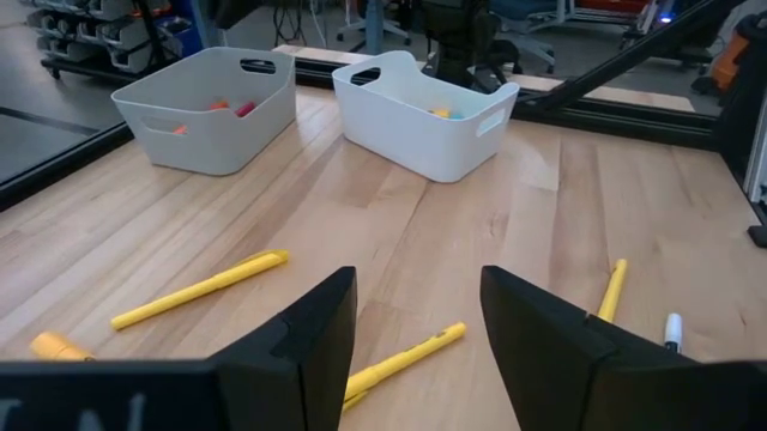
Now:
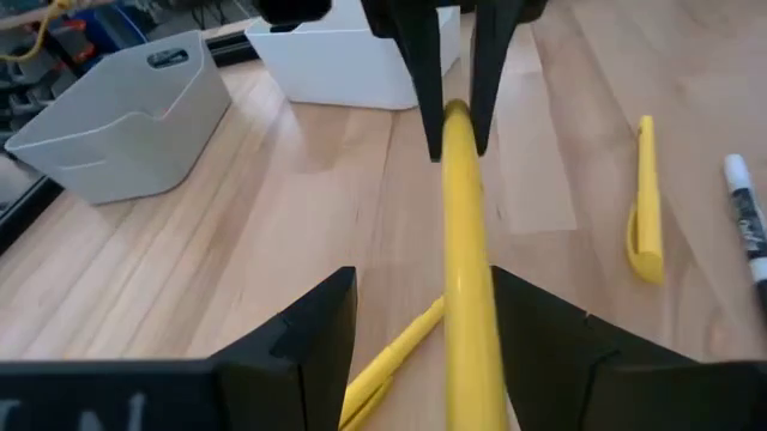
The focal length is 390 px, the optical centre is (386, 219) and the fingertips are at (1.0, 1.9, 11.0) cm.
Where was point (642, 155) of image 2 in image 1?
[609, 291]
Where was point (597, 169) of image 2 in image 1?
[572, 287]
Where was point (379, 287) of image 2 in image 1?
[374, 320]
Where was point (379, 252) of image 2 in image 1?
[383, 291]
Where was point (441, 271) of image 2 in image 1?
[430, 324]
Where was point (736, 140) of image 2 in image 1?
[683, 303]
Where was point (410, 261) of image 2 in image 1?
[405, 308]
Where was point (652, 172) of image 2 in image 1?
[611, 309]
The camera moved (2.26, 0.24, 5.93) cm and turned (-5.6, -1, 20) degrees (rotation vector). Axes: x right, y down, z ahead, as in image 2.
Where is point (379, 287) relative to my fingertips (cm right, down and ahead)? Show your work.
In image 1: (374, 320)
Lens distortion: small
Without the rotation = (374, 320) rotated by (5.6, 1, -20) degrees = (409, 278)
Disparity in x = 409 - 379 = 30 px
Pixels from centre = 409 - 386 = 23 px
Depth = (focal length * move right - pixels from centre * move ahead) / disparity = (390 * 2.26 - 23 * 5.93) / 30 = (881.4 - 136.39) / 30 = 745.01 / 30 = 24.8 cm
Right of the camera = (x - centre x) * depth / focal length = (379 - 386) * 24.8 / 390 = -0.4 cm
Down from the camera = (y - centre y) * depth / focal length = (287 - 219) * 24.8 / 390 = 4.3 cm
From the fingertips = (right, down, depth) - fingertips = (-0.4, 4.3, 24.8) - (1.0, 1.9, 11.0) = (-1.4, 2.4, 13.8) cm
Would closing now pinch that exact spot? no
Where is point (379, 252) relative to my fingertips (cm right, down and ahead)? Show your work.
In image 1: (383, 291)
Lens distortion: small
Without the rotation = (383, 291) rotated by (5.6, 1, -20) degrees = (408, 249)
Disparity in x = 408 - 379 = 29 px
Pixels from centre = 408 - 386 = 22 px
Depth = (focal length * move right - pixels from centre * move ahead) / disparity = (390 * 2.26 - 22 * 5.93) / 29 = (881.4 - 130.46) / 29 = 750.94 / 29 = 25.9 cm
Right of the camera = (x - centre x) * depth / focal length = (379 - 386) * 25.9 / 390 = -0.5 cm
Down from the camera = (y - centre y) * depth / focal length = (252 - 219) * 25.9 / 390 = 2.2 cm
From the fingertips = (right, down, depth) - fingertips = (-0.5, 2.2, 25.9) - (1.0, 1.9, 11.0) = (-1.5, 0.3, 14.9) cm
Would closing now pinch that exact spot? no
